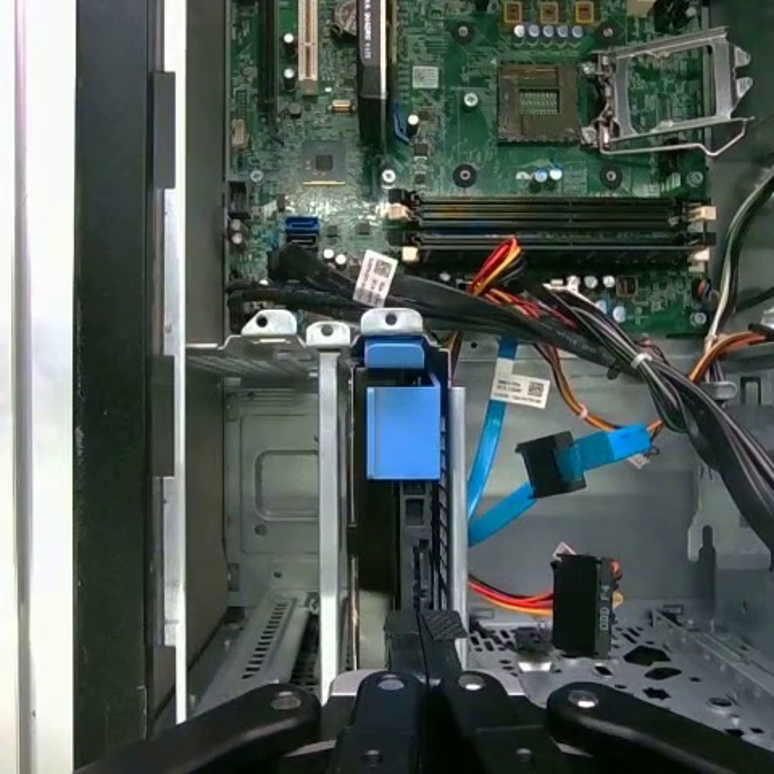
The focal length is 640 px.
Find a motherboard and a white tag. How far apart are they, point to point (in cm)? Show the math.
Motherboard: at (411, 129), depth ≈ 31.7 cm
White tag: at (376, 274), depth ≈ 24.6 cm
Gap in the image plane ≈ 8.7 cm
Depth gap = 31.7 - 24.6 = 7.1 cm
Straight-line distance = sqrt(gap in the image plane^2 + depth gap^2) = sqrt(8.7^2 + 7.1^2) = 11.2 cm
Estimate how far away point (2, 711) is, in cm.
33.2
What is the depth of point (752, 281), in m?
0.333
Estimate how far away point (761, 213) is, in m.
0.331
